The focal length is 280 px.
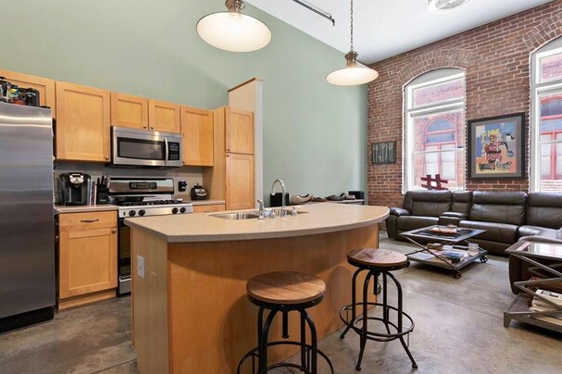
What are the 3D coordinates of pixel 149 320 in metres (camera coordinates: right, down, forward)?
(-0.75, 0.76, 1.62)

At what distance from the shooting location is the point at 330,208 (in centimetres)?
262

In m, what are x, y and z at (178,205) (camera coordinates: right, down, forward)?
(-1.19, 0.21, 3.30)

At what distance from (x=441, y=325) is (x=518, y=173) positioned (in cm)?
397

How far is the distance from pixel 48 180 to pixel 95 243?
28.0 inches

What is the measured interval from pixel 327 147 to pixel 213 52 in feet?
9.58

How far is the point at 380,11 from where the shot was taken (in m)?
4.76

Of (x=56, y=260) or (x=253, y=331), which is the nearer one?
(x=253, y=331)

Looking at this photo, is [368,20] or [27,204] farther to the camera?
[368,20]

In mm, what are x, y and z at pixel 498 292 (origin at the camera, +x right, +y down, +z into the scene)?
(2264, 1094, 2936)

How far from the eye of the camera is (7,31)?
2845 millimetres

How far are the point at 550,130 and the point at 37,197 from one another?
6936 mm

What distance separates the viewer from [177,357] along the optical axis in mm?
1400

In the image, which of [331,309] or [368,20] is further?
[368,20]

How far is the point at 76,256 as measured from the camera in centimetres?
267

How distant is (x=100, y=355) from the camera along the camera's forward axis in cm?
193

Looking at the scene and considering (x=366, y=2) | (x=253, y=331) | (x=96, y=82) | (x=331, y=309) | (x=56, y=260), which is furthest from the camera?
(x=366, y=2)

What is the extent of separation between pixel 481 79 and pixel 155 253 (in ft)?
20.4

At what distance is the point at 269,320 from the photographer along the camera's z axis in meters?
1.31

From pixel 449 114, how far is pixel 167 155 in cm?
542

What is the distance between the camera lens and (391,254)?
202cm

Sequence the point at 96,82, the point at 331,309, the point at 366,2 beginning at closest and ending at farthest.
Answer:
1. the point at 331,309
2. the point at 96,82
3. the point at 366,2

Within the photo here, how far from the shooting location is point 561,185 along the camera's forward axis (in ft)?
15.0
